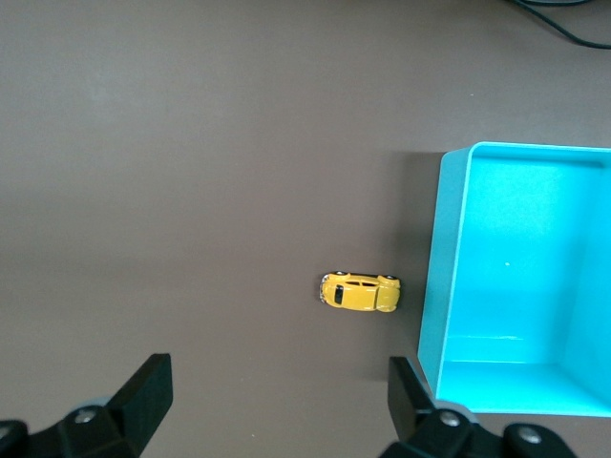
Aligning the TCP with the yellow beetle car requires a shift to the right.
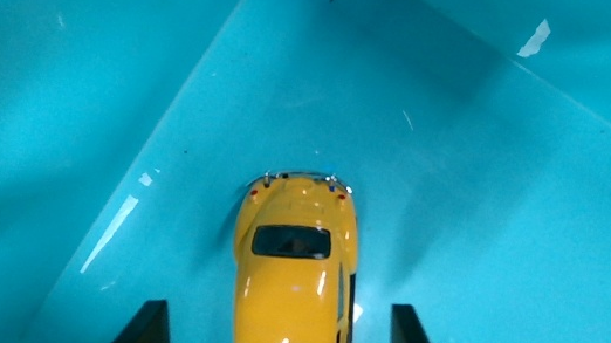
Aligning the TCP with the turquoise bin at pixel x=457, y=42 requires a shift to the right.
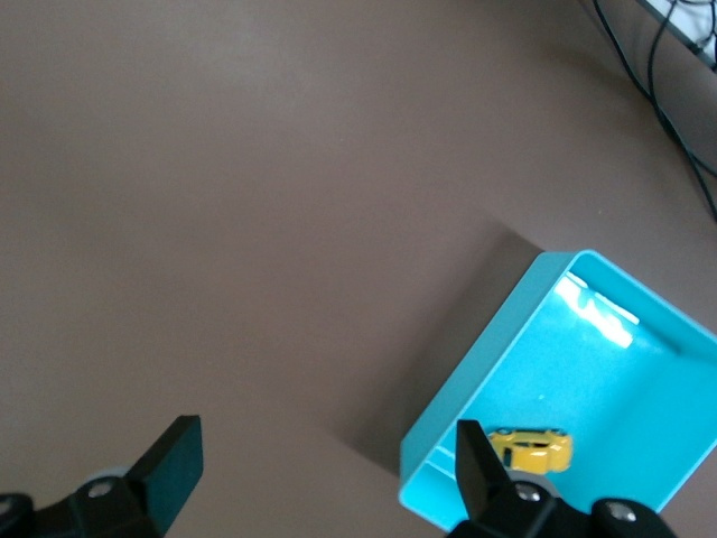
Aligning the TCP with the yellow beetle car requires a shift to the right.
